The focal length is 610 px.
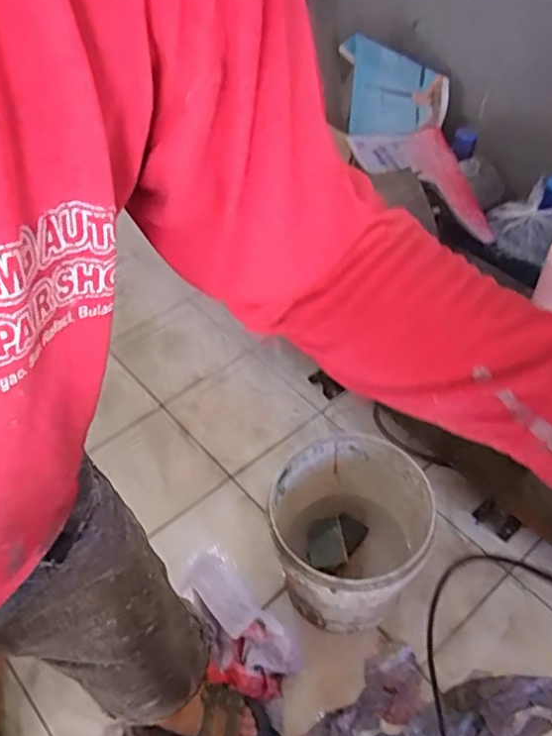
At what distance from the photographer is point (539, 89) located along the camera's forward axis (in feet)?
4.92

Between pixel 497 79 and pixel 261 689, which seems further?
pixel 497 79

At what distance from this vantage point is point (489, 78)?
62.25 inches

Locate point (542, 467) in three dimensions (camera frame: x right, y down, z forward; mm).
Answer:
(147, 55, 328)

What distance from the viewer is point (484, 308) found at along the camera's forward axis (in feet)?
1.05

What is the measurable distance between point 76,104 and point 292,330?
7.94 inches

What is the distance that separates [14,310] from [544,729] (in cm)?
123.3

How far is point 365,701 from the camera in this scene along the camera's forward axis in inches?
43.99

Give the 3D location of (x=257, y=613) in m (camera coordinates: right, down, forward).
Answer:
(-0.035, 0.462, 1.121)

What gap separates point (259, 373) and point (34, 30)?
147.5 cm

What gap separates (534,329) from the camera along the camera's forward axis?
0.986ft

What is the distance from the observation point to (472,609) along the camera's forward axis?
122.9 centimetres

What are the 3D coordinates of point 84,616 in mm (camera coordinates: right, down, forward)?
(-180, 235, 570)

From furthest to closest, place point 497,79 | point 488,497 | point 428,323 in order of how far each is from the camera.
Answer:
point 497,79 > point 488,497 > point 428,323

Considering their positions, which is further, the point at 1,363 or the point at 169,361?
the point at 169,361

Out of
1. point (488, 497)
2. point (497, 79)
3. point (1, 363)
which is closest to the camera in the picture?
point (1, 363)

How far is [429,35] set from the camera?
165.6 centimetres

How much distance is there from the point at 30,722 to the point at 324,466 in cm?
73.6

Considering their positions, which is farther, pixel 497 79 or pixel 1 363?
pixel 497 79

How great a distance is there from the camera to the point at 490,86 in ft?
5.21

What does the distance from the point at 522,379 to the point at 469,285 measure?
62mm

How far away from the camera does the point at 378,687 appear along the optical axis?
1.13 metres

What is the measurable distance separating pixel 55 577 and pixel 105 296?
316 mm
